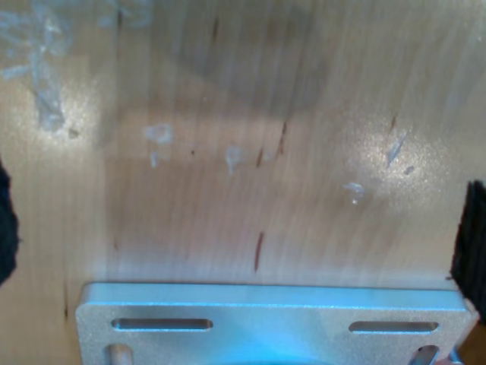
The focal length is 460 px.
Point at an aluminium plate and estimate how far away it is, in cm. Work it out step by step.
Pixel: (272, 322)
Edges: (77, 323), (471, 323)
Apparent size = 471 − 77 = 394 px
True size ≈ 13.0 cm
Depth = focal length × true size ÷ apparent size = 460 × 13.0 ÷ 394 = 15.2 cm
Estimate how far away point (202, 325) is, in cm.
15.2
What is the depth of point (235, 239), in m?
0.140
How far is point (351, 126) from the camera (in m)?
0.122
